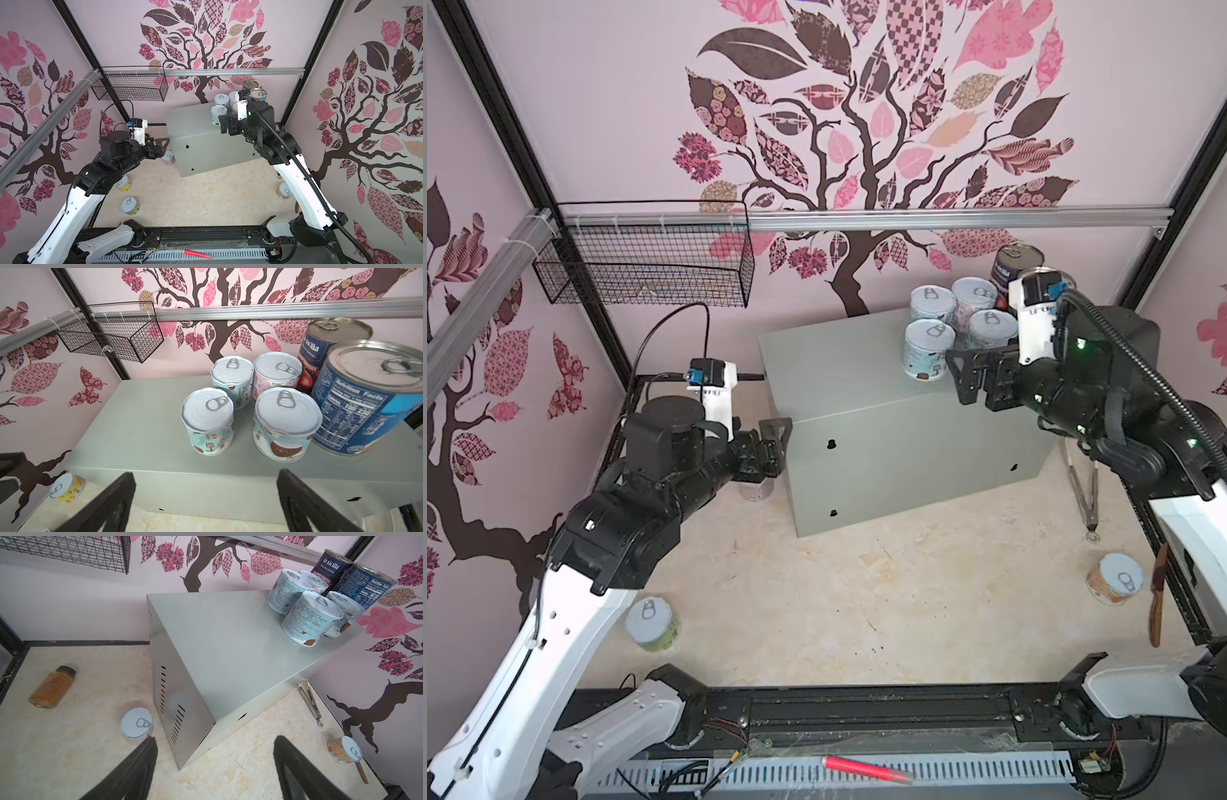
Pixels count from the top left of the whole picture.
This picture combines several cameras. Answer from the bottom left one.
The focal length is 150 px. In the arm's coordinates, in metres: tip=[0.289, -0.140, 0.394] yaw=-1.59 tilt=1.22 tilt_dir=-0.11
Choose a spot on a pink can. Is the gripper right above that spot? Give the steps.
Pink can: at (136, 725)
Going straight down, the gripper lands at: (173, 792)
Gap right in the picture ≈ -0.115 m
Gap up in the picture ≈ 0.119 m
Picture right, in the arm's axes = (cos(yaw), sin(yaw)) = (cos(-1.59), sin(-1.59)) = (-0.019, -1.000)
Picture up, in the arm's axes = (-sin(yaw), cos(yaw)) = (1.000, -0.019)
Move = gap right * picture right + gap up * picture up = -0.115 * (-0.019, -1.000) + 0.119 * (1.000, -0.019) = (0.121, 0.113) m
Target = tip + move = (0.289, -0.140) + (0.121, 0.113) = (0.410, -0.027) m
Distance to move = sqrt(0.121^2 + 0.113^2) = 0.166 m
Lined up (within 0.02 m)? 0.166 >= 0.02, so no
